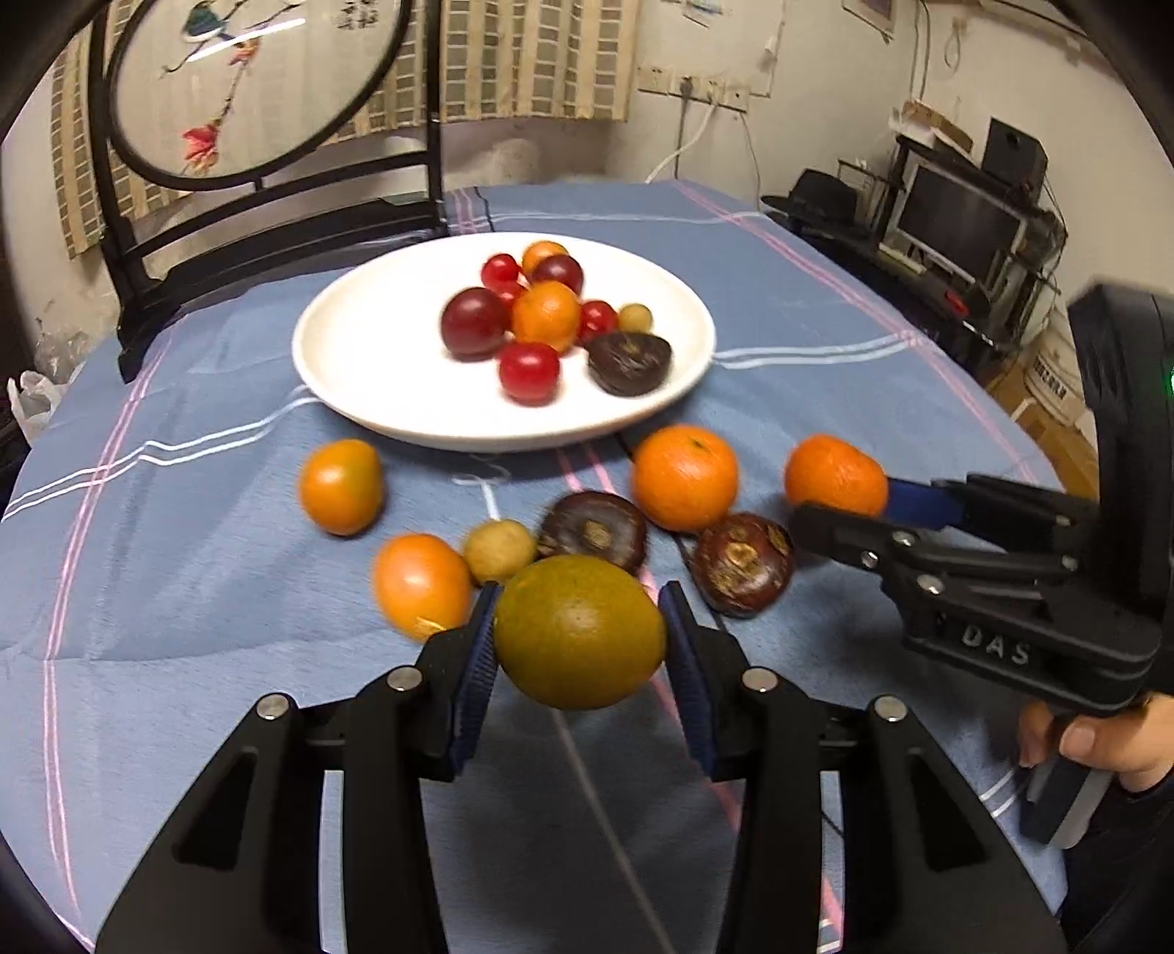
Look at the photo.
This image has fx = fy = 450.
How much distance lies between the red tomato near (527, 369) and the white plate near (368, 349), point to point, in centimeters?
11.7
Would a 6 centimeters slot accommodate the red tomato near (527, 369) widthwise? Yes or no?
yes
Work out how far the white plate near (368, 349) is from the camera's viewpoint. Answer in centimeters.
25.1
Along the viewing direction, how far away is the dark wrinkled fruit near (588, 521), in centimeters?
16.9
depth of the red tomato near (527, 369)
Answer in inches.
8.4
